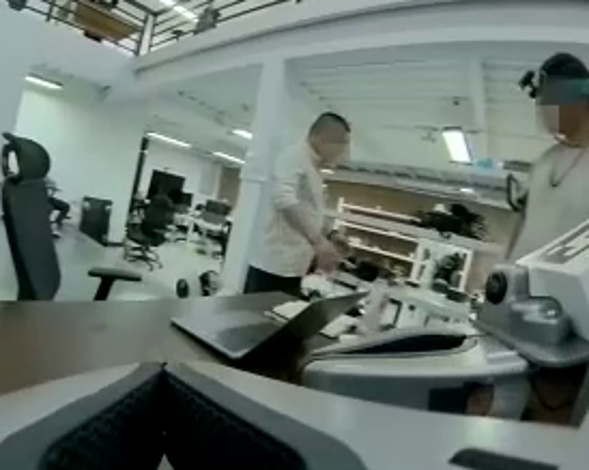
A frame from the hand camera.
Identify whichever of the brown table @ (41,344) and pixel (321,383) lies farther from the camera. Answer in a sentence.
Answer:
From the camera's viewpoint, the farther of the brown table @ (41,344) and pixel (321,383) is the brown table @ (41,344).
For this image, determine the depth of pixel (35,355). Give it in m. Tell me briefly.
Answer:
The distance between the lens and pixel (35,355) is 0.396 metres.
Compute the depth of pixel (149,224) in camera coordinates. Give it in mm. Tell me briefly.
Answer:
The distance between the lens and pixel (149,224) is 4809 millimetres.
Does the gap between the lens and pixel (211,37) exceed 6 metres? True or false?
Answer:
False.
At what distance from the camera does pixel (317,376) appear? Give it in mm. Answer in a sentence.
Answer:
Seen from the camera, pixel (317,376) lies at a depth of 156 millimetres.
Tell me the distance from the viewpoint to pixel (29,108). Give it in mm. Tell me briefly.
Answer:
The distance between the lens and pixel (29,108) is 3208 millimetres.
